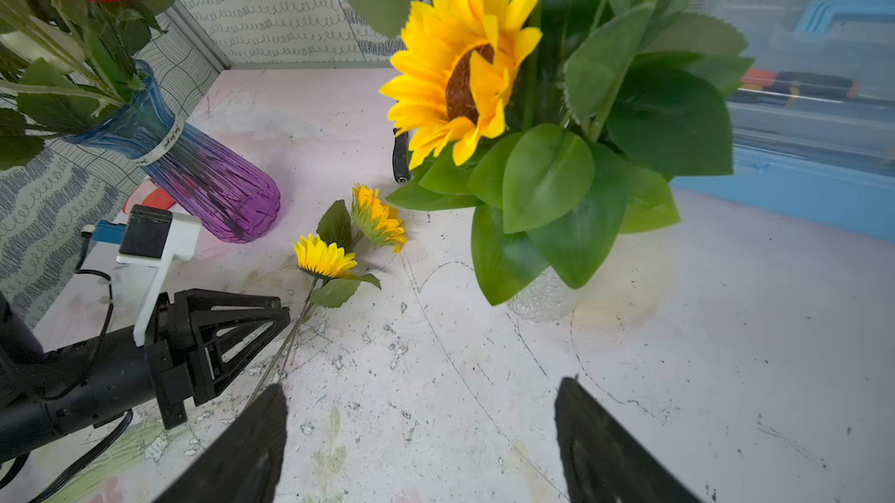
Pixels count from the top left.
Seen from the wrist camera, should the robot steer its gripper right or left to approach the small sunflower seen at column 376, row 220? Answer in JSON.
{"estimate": "left"}
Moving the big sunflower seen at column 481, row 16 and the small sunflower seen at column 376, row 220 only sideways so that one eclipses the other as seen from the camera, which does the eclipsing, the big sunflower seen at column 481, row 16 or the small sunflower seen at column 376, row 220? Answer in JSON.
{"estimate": "the big sunflower"}
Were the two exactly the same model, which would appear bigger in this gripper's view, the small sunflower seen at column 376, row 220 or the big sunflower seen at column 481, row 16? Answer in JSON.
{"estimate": "the big sunflower"}
